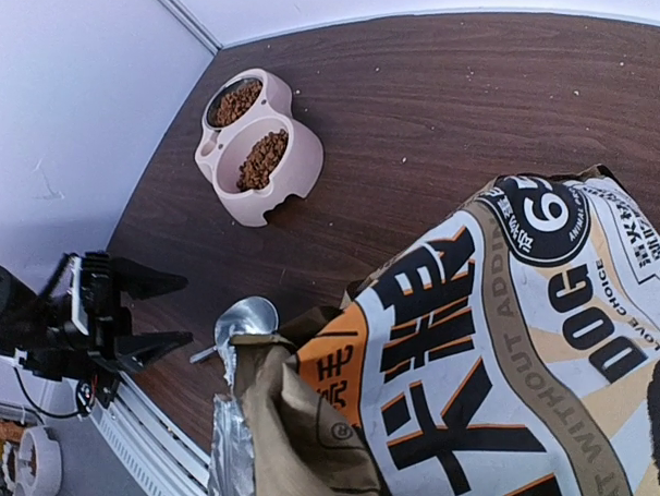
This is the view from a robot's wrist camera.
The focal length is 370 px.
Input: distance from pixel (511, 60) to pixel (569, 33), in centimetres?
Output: ~10.2 centimetres.
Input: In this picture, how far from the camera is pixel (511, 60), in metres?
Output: ~0.390 metres.
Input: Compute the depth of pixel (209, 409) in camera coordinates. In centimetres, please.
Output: ~41.0 centimetres.
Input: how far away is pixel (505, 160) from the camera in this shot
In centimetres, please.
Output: ~35.0 centimetres.
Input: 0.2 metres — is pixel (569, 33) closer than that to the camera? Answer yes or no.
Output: No.
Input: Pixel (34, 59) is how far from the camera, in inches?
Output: ~19.8 inches.
